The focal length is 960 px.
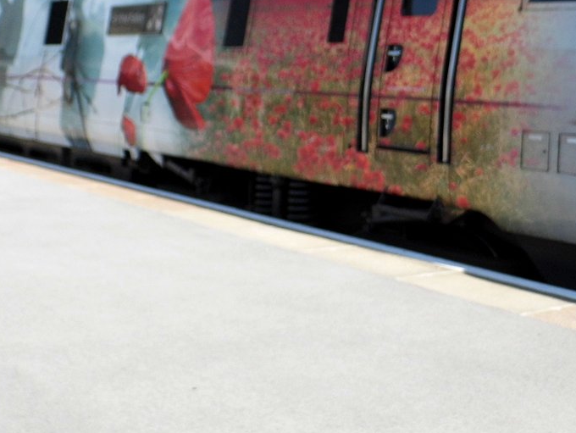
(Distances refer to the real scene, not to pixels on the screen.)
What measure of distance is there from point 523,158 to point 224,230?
255cm

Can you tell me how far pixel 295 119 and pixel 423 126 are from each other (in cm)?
172

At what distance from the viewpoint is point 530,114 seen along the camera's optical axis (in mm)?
6470

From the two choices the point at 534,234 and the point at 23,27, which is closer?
the point at 534,234

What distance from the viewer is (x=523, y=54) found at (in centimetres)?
651

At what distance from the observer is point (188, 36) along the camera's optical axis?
34.0 feet

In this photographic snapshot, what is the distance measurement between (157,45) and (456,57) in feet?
15.9

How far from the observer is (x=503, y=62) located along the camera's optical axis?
6648 millimetres

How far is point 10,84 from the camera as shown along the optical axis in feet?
47.7

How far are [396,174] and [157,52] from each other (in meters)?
4.41

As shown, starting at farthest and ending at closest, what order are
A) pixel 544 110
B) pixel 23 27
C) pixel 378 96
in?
1. pixel 23 27
2. pixel 378 96
3. pixel 544 110

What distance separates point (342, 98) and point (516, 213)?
2056mm

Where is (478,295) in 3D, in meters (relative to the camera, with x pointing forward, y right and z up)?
(5.86, 1.16, -0.48)

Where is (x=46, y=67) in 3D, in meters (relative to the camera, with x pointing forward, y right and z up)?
(13.42, -3.39, 2.09)

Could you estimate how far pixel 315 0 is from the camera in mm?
8543

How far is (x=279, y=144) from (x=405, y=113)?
175 centimetres

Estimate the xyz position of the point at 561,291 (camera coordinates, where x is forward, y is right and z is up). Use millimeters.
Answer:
(5970, 1699, -467)

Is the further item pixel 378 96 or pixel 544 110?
pixel 378 96

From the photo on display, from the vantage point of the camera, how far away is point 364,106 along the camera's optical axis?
7816 mm

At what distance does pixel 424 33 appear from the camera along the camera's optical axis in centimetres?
727

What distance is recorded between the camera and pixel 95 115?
12.2 metres

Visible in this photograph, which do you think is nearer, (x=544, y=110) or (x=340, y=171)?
(x=544, y=110)

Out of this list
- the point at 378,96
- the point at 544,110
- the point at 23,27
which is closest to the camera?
the point at 544,110
